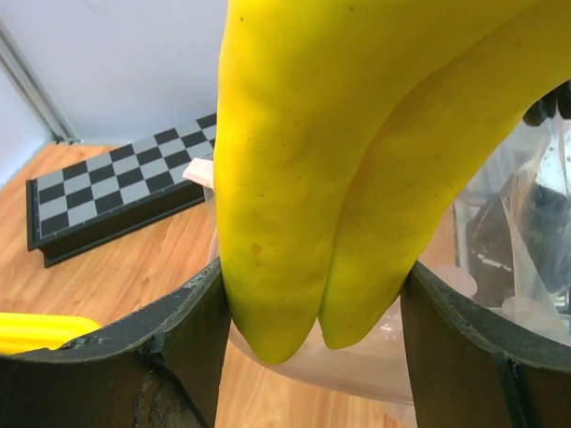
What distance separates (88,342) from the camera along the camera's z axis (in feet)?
0.252

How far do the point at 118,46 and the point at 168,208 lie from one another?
29.0 cm

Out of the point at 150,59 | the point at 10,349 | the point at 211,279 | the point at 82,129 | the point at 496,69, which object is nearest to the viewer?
the point at 496,69

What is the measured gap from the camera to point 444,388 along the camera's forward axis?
9.3cm

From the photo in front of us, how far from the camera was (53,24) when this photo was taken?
0.662 m

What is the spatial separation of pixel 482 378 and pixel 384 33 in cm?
6.4

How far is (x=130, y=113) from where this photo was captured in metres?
0.759

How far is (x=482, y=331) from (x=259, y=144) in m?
0.060

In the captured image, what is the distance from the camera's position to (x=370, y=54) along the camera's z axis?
0.066 metres

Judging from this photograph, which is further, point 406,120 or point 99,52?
point 99,52

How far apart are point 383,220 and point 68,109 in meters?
0.833

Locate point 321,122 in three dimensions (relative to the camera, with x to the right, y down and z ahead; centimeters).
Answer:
(0.7, -1.7, 7.6)

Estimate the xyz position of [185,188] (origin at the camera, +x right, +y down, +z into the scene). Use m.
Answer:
(-0.136, -0.035, 0.573)

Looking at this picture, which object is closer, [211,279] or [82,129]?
[211,279]

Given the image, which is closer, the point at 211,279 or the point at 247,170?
the point at 247,170

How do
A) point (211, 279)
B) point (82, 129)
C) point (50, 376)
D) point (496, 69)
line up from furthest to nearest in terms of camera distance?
1. point (82, 129)
2. point (211, 279)
3. point (496, 69)
4. point (50, 376)

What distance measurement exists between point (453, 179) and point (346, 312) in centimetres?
5.3

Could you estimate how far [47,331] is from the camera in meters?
0.182

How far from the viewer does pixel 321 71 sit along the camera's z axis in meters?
0.068

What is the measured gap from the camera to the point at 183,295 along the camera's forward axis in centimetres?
10.6

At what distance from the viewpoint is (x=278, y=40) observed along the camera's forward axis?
0.066 metres

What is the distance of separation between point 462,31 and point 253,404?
385 millimetres

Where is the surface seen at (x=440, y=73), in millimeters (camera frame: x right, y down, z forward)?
(29, -26, 72)
